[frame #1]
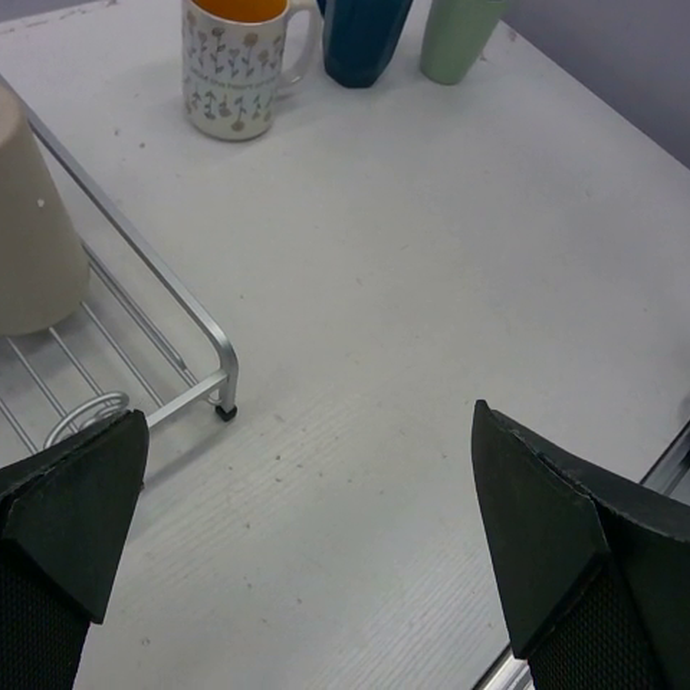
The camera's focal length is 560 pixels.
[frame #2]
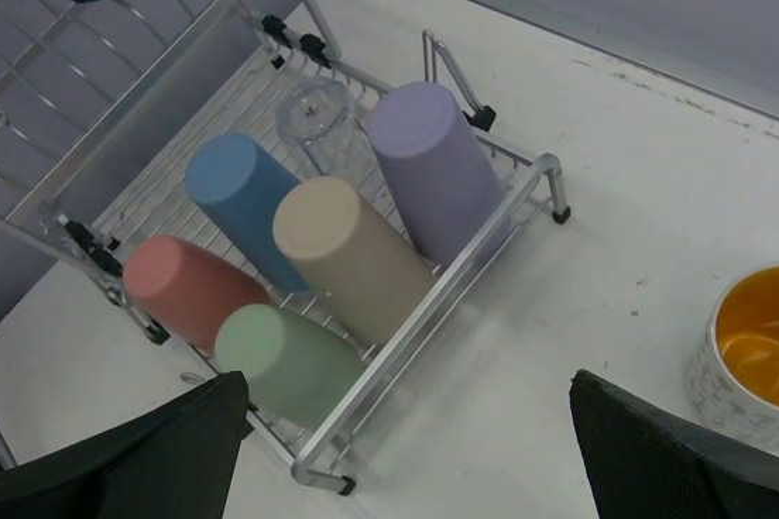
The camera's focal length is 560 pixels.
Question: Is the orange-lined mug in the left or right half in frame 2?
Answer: right

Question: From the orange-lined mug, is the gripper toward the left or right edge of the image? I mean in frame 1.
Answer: right

